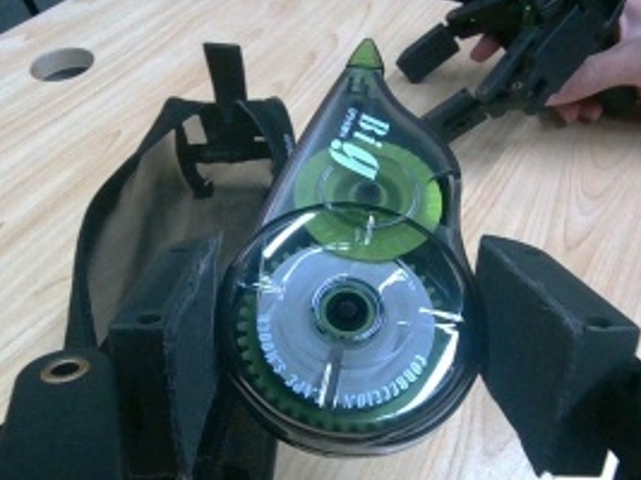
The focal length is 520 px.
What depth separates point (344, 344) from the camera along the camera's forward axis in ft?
0.30

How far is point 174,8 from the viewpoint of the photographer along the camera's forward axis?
46.7 centimetres

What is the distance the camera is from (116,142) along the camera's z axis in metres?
0.34

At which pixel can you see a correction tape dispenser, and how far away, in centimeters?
(349, 296), 9.3 centimeters

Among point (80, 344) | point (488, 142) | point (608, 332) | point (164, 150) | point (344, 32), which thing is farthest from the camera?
point (344, 32)

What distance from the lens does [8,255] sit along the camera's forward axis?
279mm

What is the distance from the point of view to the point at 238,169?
12.29 inches

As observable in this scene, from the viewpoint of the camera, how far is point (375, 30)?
1.443 ft

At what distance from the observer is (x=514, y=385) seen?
0.290 feet

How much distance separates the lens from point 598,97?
340 millimetres

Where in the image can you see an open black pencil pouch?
[138, 198]

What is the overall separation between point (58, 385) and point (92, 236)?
0.13 m

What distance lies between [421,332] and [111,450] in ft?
0.18

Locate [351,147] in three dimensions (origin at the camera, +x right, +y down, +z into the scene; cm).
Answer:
(0.6, -1.9, 10.7)

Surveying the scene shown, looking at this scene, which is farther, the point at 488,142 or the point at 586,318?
the point at 488,142

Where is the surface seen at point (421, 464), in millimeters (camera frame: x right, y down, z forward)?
(40, 90, 208)

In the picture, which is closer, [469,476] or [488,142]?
[469,476]

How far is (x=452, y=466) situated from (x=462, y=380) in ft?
0.45

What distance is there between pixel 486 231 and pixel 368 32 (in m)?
0.23
